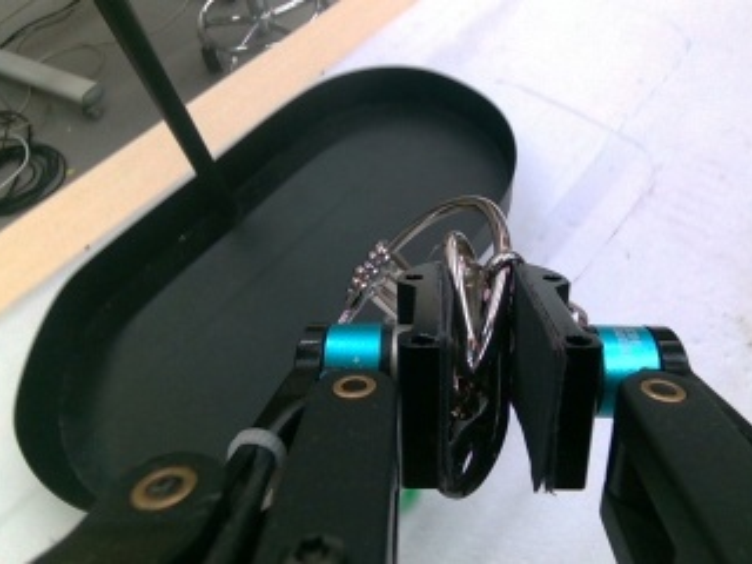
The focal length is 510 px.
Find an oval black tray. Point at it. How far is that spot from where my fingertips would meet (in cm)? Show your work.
Where the fingertips would meet: pixel (473, 315), depth ≈ 11.4 cm
Oval black tray: pixel (158, 365), depth ≈ 26.5 cm
Ahead = object depth - fingertip depth = 26.5 - 11.4 = 15.1 cm
Right of the fingertips ≈ -15.1 cm
Down from the fingertips ≈ 3.6 cm
Total distance = √(ahead² + right² + down²) = √(15.1² + (-15.1)² + 3.6²) = 21.7 cm
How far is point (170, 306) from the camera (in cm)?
28.2
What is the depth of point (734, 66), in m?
0.362
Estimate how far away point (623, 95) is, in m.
0.353
